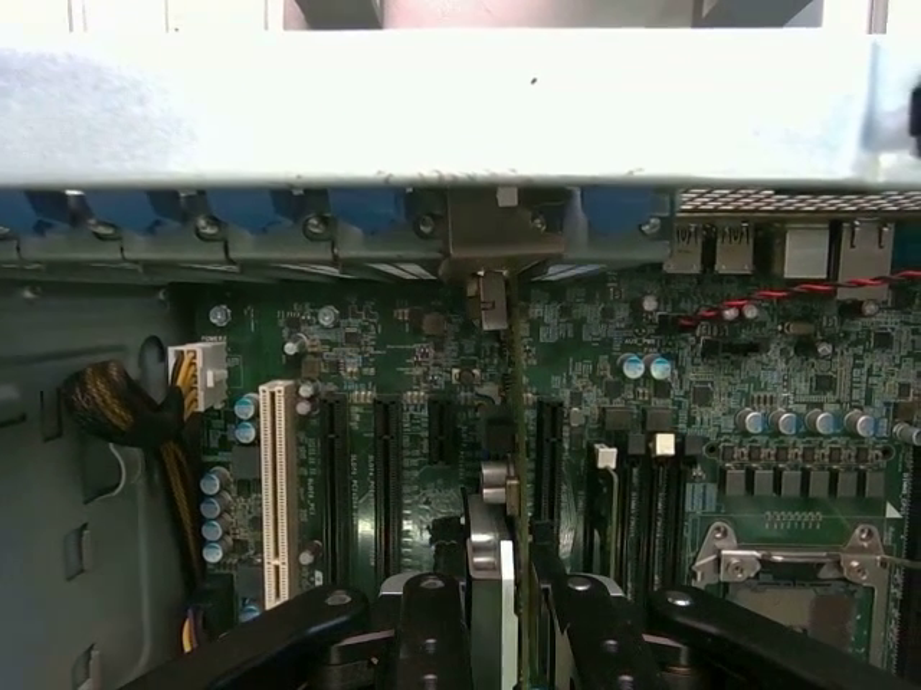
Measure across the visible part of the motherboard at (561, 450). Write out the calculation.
Real span ≈ 27.1 cm
Endpoints: (205, 424), (909, 477)
Span in pixels = √((909 - 205)² + (477 - 424)²) = 706 px
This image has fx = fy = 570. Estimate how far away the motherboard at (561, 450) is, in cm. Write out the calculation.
Distance = focal length · real span / span in pixels = 570 · 27.1 / 706 = 21.9 cm
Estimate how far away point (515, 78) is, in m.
0.062
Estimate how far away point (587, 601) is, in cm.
9.5
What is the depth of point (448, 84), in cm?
6.2
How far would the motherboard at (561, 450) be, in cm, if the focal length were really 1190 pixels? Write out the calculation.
Distance = focal length · real span / span in pixels = 1190 · 27.1 / 706 = 45.7 cm
